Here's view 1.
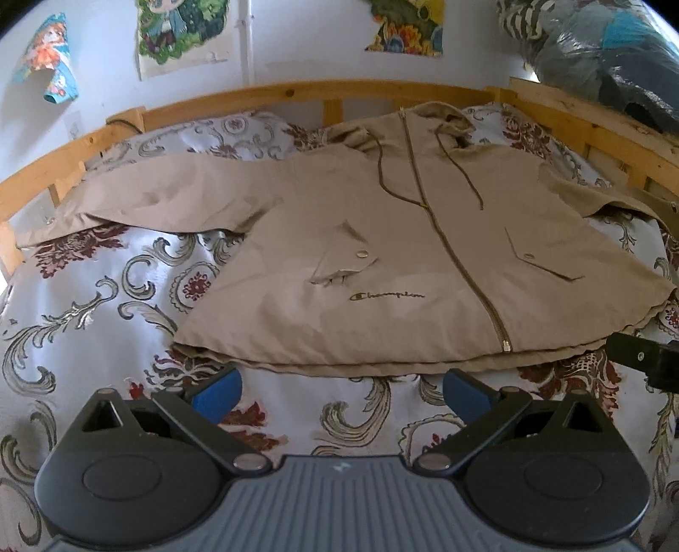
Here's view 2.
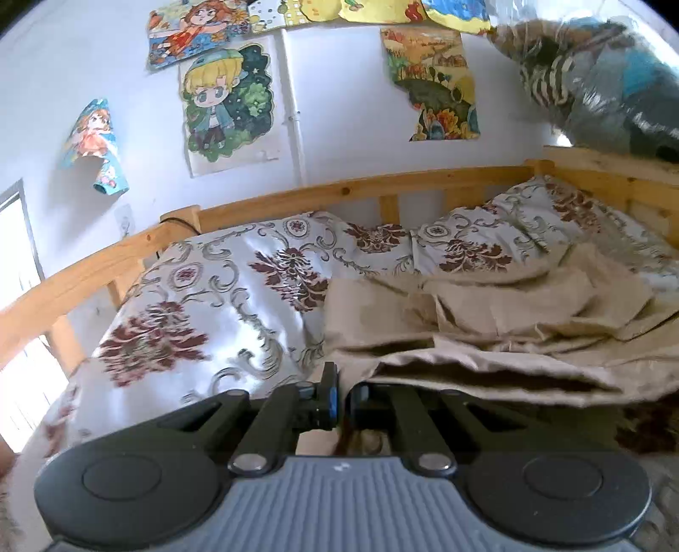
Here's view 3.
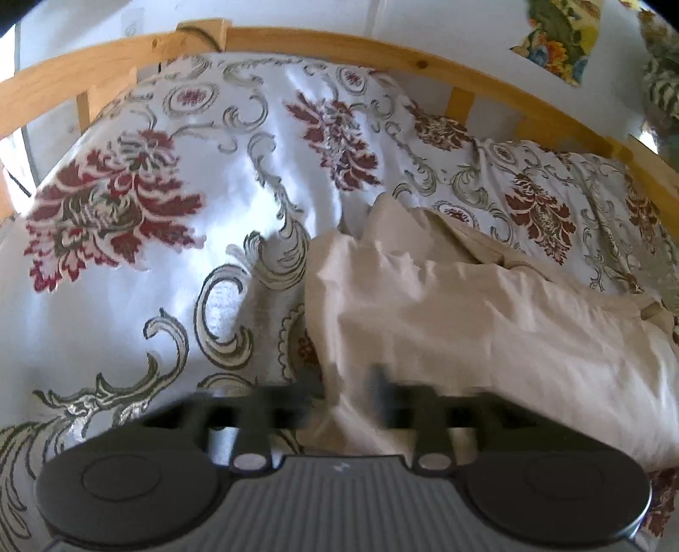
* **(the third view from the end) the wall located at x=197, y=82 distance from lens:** 611 millimetres.
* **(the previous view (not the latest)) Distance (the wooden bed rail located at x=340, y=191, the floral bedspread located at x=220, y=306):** 448 millimetres.
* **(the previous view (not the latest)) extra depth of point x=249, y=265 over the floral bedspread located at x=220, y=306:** 81 millimetres.
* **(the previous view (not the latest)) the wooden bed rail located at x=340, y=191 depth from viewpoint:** 757 millimetres.
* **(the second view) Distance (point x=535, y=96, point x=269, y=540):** 999 millimetres.
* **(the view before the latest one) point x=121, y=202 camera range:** 729 millimetres.
